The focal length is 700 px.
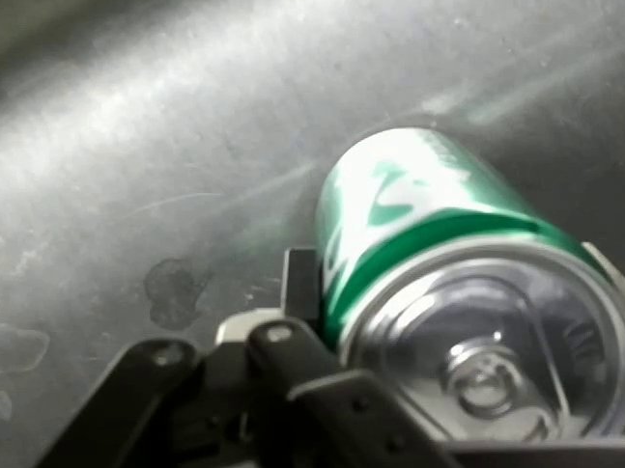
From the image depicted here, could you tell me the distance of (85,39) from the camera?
21.6cm

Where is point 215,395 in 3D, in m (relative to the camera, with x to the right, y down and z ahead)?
(-0.016, 0.027, 0.119)

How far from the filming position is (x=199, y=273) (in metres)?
0.233

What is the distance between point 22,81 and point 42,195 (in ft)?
0.121

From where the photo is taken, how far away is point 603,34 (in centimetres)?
20.6

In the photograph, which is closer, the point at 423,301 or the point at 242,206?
the point at 423,301

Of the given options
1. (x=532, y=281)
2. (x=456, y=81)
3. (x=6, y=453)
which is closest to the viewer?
(x=532, y=281)

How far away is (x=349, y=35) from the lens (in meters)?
0.211

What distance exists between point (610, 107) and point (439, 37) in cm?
5.6

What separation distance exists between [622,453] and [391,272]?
51 millimetres

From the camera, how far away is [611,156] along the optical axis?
0.215 meters

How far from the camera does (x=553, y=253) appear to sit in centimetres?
12.8

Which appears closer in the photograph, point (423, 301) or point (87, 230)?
point (423, 301)

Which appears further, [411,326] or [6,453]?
[6,453]

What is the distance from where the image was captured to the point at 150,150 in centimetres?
22.4

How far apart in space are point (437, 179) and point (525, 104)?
73 mm

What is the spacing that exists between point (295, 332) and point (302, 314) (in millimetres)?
18

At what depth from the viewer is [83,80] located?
21.9cm

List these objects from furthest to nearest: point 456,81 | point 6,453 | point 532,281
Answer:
1. point 6,453
2. point 456,81
3. point 532,281

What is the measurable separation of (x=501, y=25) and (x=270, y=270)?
105 mm

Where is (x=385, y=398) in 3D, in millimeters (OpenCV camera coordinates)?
(10, 22, 96)

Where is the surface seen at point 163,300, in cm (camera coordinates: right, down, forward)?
(-5.0, 2.2, 23.6)

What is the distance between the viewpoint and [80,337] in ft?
0.791
